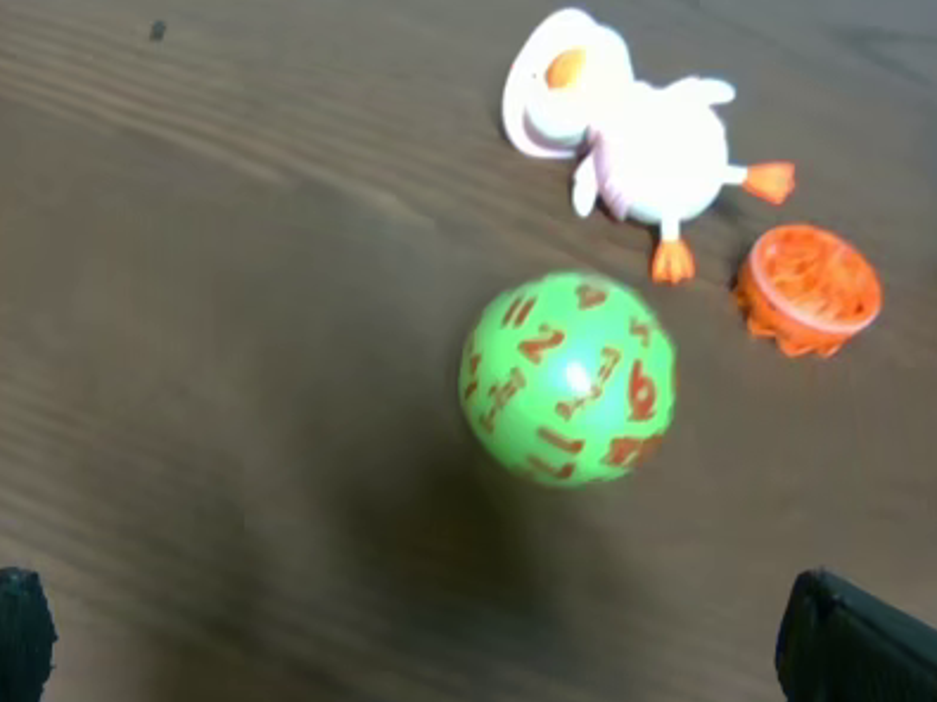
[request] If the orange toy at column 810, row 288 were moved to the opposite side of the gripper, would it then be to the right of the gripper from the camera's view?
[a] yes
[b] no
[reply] [b] no
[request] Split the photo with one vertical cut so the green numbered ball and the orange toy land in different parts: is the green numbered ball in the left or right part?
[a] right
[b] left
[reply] [b] left
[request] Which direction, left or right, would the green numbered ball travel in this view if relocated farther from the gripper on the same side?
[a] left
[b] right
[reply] [b] right
